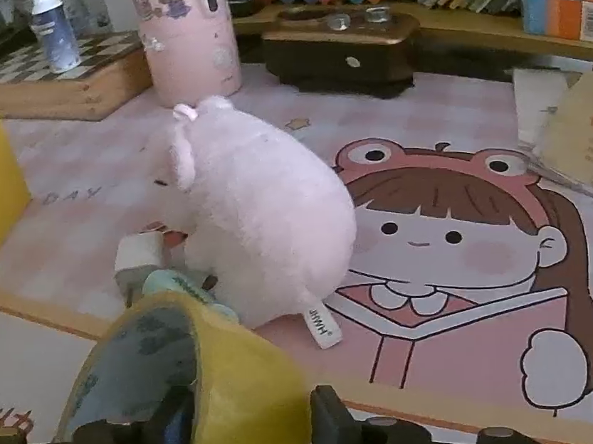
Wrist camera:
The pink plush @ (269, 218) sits 8 inches from the camera.
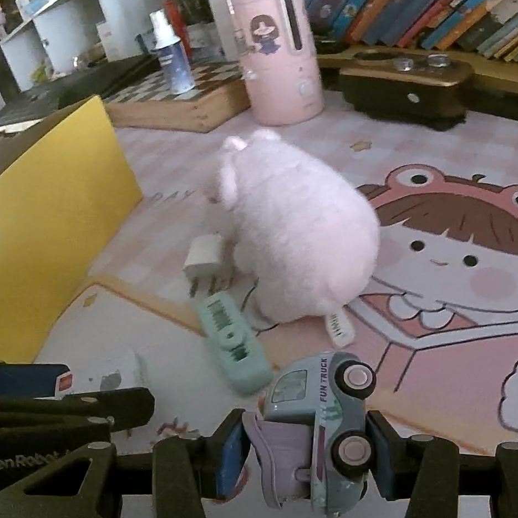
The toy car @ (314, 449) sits 5 inches from the camera.
